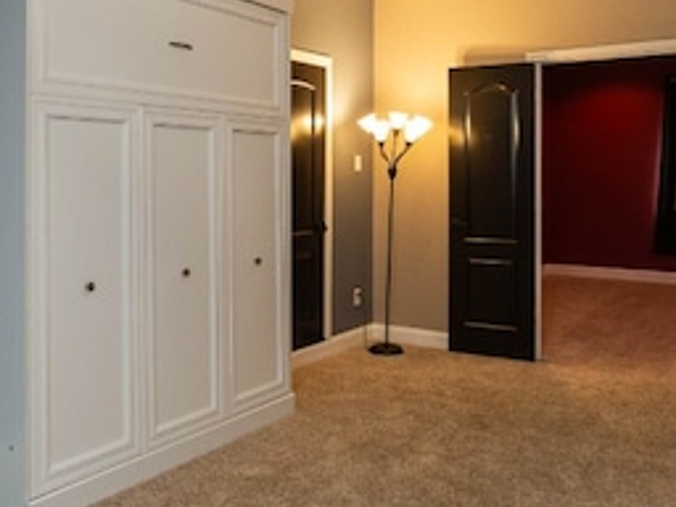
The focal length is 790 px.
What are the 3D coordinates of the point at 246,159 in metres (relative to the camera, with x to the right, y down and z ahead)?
(-0.45, -0.46, 3.81)

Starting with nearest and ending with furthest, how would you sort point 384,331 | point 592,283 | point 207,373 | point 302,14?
point 207,373 < point 302,14 < point 384,331 < point 592,283

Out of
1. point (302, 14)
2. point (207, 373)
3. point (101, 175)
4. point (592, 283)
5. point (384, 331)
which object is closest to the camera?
point (101, 175)

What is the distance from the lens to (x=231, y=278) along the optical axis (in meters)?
3.75

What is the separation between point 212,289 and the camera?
3.65 meters

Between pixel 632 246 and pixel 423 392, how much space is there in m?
5.55

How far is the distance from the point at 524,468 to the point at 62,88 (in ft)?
8.04

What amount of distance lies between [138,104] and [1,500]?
1573mm

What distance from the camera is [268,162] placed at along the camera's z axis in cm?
396

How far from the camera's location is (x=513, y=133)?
5.25m

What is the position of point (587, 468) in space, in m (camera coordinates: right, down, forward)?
(1.05, 0.90, 3.54)

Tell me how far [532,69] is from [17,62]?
347 cm

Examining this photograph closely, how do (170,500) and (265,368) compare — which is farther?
(265,368)

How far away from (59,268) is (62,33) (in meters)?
0.87

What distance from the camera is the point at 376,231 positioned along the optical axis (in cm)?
589

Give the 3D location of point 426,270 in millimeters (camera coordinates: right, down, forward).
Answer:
(623, 104, 5776)

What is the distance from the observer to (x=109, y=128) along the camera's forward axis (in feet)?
10.1

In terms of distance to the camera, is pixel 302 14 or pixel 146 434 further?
pixel 302 14

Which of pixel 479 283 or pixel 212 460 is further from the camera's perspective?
pixel 479 283

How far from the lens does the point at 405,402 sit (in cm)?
445

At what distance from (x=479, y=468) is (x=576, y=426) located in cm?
82

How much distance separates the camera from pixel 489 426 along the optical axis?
4.08 meters

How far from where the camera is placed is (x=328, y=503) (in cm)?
314
